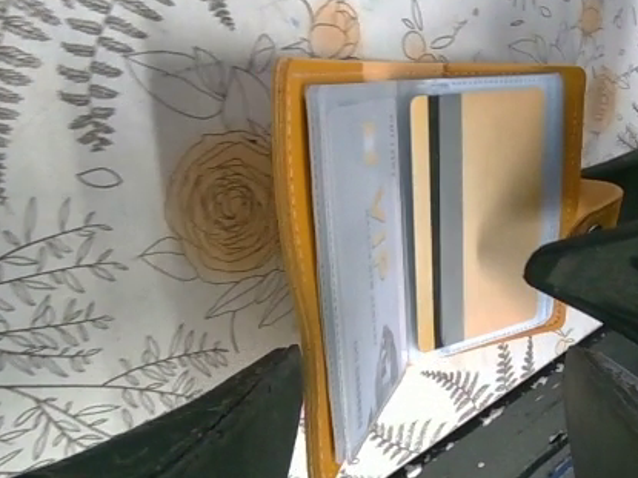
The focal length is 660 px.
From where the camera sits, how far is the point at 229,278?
187 mm

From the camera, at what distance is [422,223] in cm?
20.4

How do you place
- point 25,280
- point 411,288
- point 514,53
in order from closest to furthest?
point 25,280 < point 411,288 < point 514,53

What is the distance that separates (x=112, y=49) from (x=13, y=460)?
9.5cm

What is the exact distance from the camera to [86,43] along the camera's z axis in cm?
15.7

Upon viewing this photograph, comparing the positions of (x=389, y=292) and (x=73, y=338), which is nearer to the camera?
(x=73, y=338)

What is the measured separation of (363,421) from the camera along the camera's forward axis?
0.575 feet

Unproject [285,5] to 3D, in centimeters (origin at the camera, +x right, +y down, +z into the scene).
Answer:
(-0.8, -6.2, 18.4)

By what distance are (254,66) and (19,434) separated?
104 millimetres

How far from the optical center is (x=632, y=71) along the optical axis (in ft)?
0.986

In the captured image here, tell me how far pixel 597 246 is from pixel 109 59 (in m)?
0.144

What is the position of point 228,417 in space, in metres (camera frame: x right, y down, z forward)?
(-0.013, 0.027, 0.101)

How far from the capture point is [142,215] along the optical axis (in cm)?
17.0

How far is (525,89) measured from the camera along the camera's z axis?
215mm

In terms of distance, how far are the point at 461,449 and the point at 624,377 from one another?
0.164 metres

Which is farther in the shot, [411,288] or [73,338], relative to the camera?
[411,288]

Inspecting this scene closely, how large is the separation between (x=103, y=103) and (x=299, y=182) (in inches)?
1.95

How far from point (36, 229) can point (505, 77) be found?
0.142 meters

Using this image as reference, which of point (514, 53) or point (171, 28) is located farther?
point (514, 53)

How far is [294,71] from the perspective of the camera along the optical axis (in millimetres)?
147

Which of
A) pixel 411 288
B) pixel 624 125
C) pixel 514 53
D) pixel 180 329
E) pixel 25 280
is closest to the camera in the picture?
pixel 25 280

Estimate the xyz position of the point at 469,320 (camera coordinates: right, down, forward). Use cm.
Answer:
(5.3, 2.8, 22.5)

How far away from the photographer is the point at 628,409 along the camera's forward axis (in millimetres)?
96
